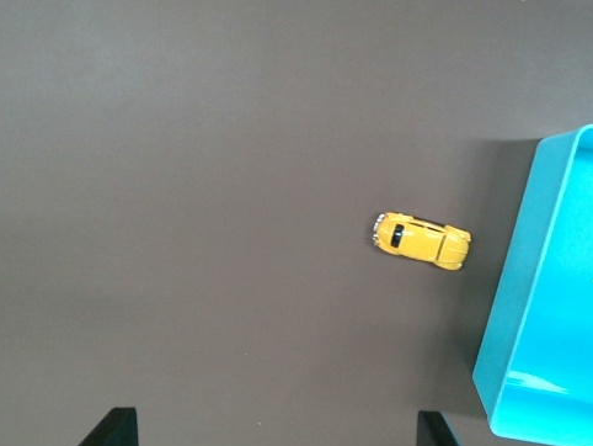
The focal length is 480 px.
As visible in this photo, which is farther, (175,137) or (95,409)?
(95,409)

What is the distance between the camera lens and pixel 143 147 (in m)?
0.547

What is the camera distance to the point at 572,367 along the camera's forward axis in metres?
0.555

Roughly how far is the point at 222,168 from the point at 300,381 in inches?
10.82

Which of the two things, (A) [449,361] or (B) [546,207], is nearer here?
(B) [546,207]

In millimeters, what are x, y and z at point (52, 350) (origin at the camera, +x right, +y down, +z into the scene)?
(-305, 159, 594)

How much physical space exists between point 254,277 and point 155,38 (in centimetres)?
28.4

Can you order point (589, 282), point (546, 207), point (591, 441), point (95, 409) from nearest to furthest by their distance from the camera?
1. point (546, 207)
2. point (591, 441)
3. point (589, 282)
4. point (95, 409)

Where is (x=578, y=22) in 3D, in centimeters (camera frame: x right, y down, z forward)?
(29.7, -21.0, 49.8)

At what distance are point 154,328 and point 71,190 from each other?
18.8cm

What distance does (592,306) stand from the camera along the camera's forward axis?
54.1 centimetres

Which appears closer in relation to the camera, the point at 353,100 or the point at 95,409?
the point at 353,100

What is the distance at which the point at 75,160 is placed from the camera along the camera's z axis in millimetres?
554

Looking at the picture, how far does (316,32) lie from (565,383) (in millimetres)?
505

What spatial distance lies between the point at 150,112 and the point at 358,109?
230 mm

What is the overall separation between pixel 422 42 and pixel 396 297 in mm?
285

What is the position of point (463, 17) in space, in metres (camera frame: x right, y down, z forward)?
(0.176, -0.216, 0.505)

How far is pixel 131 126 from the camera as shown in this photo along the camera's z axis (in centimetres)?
54.4

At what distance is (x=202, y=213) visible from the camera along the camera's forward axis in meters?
0.555

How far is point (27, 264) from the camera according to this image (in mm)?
578

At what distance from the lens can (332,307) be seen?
56.4cm

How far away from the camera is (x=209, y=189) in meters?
0.550

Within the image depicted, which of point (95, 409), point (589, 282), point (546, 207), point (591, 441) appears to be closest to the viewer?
point (546, 207)
